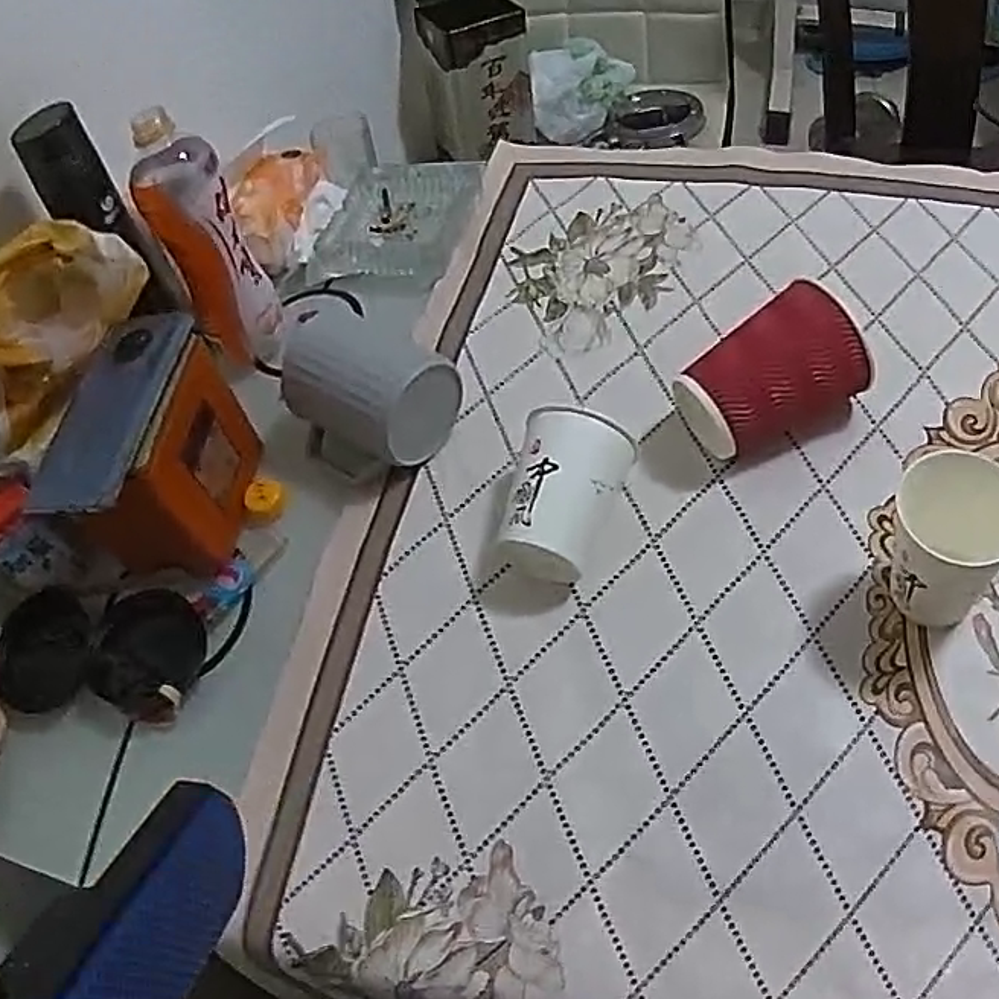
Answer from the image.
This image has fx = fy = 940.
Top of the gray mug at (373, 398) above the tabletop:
8.0 centimetres
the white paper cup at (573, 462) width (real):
5.4 centimetres
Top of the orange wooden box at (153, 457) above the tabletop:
12.5 centimetres
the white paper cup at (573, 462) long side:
9.8 centimetres
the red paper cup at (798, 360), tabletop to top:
7.8 centimetres
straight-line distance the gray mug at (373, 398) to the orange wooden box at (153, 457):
14.1 centimetres
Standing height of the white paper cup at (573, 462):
6.5 centimetres
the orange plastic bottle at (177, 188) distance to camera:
55.0 centimetres
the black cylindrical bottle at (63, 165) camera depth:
51.1 centimetres
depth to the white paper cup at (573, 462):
52.7 centimetres
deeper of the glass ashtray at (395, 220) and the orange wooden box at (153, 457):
the glass ashtray
